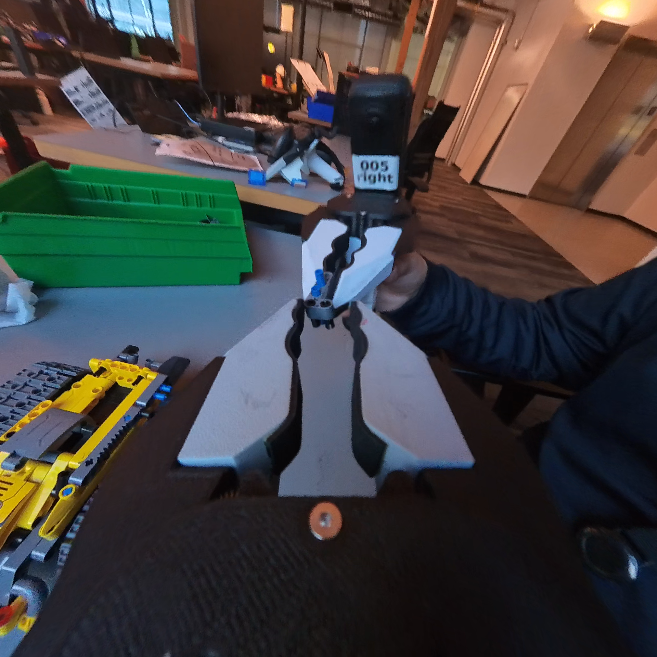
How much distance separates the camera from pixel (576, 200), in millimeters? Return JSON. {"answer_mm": 4658}
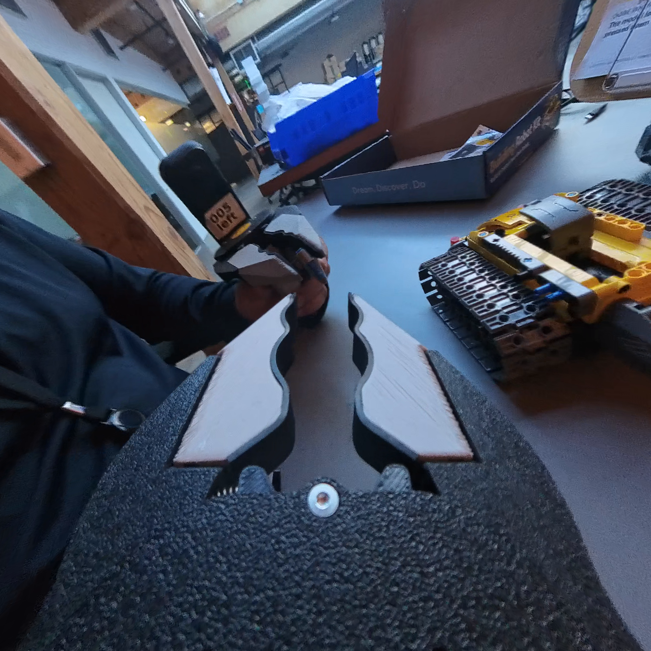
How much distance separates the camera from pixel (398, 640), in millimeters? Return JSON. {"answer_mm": 37}
